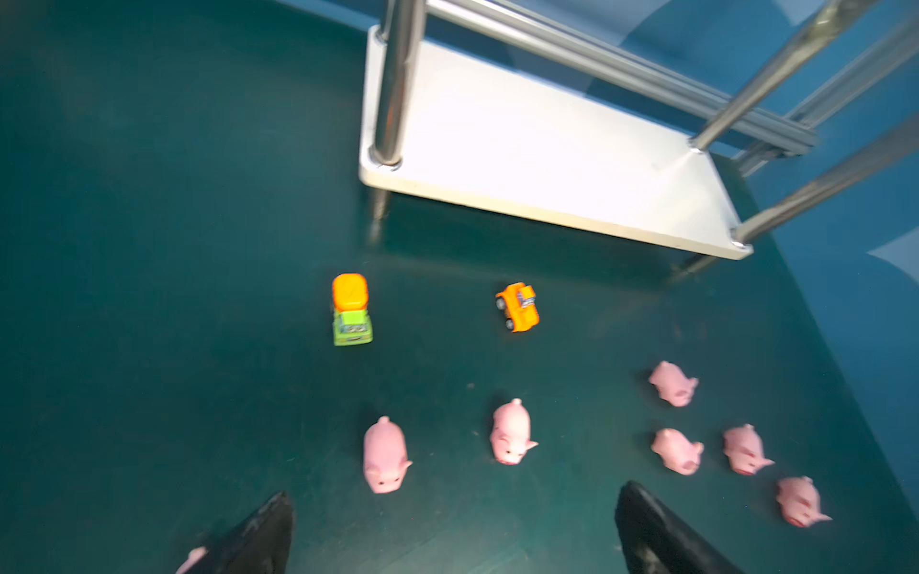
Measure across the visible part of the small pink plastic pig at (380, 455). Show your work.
Physical size ≈ 3.0 cm
Endpoints: (364, 461), (406, 448)
Size in the image = √((406 − 364)² + (461 − 448)²) = 44 px
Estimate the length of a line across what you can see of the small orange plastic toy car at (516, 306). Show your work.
Physical size ≈ 4.5 cm
Endpoints: (512, 285), (521, 331)
Size in the image = √((521 − 512)² + (331 − 285)²) = 47 px
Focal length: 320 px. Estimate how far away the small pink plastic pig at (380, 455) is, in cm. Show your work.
Depth = focal length × physical size / size in the image = 320 × 3.0 / 44 = 21.8 cm
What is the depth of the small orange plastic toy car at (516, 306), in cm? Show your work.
Depth = focal length × physical size / size in the image = 320 × 4.5 / 47 = 30.6 cm
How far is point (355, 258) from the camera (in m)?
0.305
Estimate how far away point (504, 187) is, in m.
0.311
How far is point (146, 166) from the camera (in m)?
0.274
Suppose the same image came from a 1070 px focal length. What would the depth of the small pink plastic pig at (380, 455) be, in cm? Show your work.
Depth = focal length × physical size / size in the image = 1070 × 3.0 / 44 = 73.0 cm
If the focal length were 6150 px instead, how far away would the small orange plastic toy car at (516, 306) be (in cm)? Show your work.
Depth = focal length × physical size / size in the image = 6150 × 4.5 / 47 = 588.8 cm
